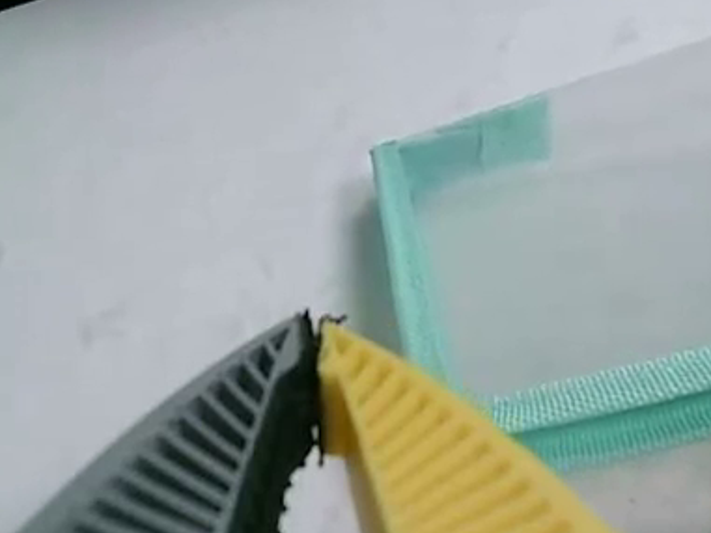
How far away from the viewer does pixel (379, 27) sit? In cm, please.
approx. 37.2 cm
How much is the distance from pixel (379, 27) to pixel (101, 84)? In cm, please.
approx. 13.2 cm
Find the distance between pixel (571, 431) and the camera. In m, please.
approx. 0.197 m
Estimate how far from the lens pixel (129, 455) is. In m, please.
approx. 0.101 m
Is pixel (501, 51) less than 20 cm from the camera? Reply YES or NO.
NO
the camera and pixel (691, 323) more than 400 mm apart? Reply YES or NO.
NO
